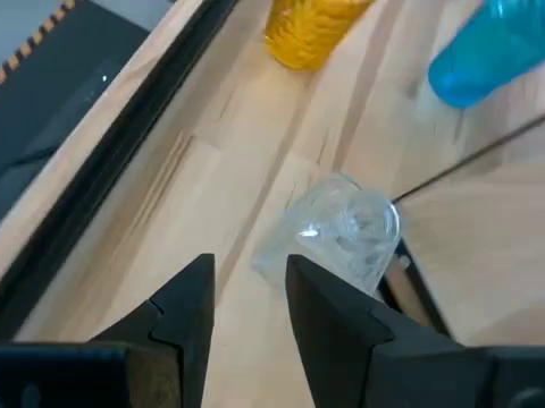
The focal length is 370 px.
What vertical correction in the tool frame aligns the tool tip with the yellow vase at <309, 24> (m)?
up: 0.090
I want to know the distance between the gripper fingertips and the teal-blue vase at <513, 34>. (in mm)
300
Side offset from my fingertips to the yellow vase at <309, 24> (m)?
right: 0.053
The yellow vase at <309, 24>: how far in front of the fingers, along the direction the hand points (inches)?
8.0
